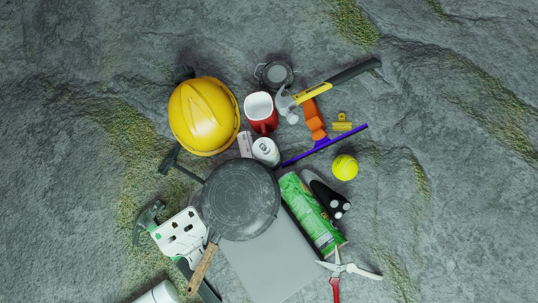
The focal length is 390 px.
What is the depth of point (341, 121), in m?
1.014
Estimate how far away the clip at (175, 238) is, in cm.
97.3
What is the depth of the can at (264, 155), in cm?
99.2
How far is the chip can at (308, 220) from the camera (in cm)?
95.7
